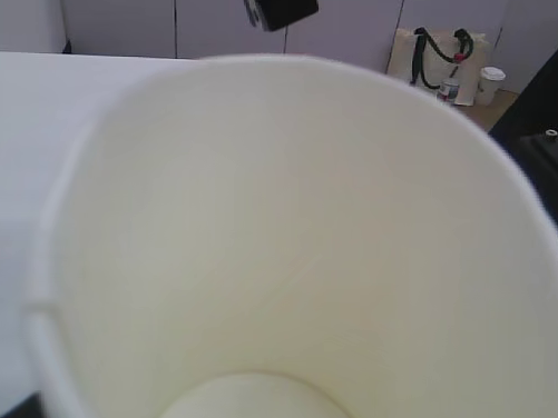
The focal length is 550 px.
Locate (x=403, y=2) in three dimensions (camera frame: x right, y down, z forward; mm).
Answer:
(519, -863, 2336)

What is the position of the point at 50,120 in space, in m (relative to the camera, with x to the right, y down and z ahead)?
(-0.154, -0.060, 0.366)

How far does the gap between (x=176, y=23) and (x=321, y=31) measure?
625 millimetres

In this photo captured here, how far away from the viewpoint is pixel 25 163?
32.4 cm

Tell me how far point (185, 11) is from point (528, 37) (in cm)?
143.9

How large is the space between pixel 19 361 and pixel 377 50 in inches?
95.47

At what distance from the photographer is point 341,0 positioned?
2.295 m

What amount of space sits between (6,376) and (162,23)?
2.091 metres

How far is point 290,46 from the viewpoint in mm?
2378

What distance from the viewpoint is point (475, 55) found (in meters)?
2.467

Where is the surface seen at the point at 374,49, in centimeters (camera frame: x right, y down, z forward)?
(42.1, -70.5, 245.5)

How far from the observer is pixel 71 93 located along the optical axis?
398 millimetres

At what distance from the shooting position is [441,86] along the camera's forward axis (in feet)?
8.285

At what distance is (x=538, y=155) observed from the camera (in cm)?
32.7

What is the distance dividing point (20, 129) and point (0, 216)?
0.092 m

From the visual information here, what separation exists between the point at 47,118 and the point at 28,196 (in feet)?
0.292

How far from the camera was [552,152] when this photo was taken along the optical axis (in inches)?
12.74

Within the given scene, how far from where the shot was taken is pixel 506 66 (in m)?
2.486
